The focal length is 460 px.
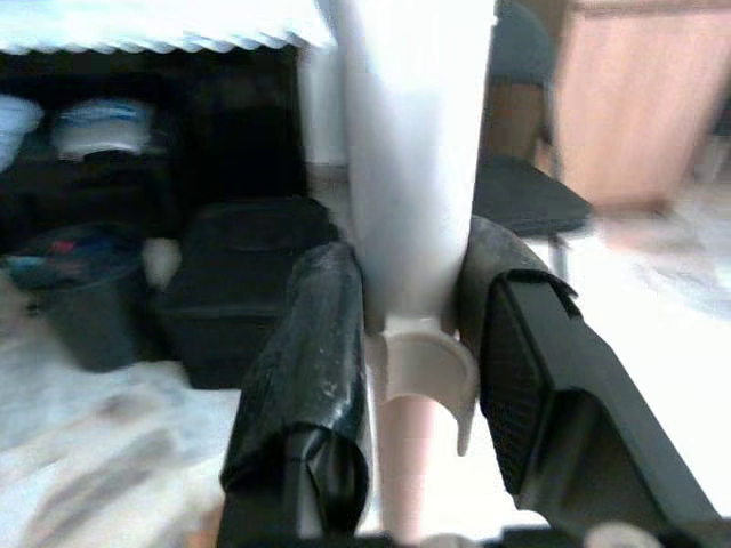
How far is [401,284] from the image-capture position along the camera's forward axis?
84 mm

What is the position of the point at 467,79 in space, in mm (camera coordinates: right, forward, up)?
(15, 70, 28)

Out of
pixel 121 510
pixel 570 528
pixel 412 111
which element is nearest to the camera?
pixel 412 111

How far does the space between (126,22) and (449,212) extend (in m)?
1.108

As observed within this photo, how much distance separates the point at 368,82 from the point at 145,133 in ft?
3.688

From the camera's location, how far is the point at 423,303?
85 millimetres

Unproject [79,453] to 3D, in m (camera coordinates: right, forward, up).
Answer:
(-0.570, 0.922, -0.372)

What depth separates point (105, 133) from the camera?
0.985 metres

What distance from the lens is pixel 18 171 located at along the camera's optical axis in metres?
0.978

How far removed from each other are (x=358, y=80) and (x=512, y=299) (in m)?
0.040

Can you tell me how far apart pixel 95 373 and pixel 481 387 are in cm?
120.8

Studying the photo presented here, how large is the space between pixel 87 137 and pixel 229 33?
36.9 cm

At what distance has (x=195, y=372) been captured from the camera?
1.000m

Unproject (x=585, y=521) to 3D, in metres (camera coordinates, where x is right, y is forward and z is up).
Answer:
(0.042, 0.088, -0.049)

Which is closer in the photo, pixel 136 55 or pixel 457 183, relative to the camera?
pixel 457 183

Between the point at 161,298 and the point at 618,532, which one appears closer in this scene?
the point at 618,532

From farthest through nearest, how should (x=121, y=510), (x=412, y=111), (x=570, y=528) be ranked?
1. (x=121, y=510)
2. (x=570, y=528)
3. (x=412, y=111)

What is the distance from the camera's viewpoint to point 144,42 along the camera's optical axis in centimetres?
96.2

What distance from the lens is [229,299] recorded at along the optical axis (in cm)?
92.0

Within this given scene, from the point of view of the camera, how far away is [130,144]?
98.9 centimetres

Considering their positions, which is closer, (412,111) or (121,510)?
(412,111)

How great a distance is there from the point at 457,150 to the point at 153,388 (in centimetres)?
112.1

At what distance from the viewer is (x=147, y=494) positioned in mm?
864
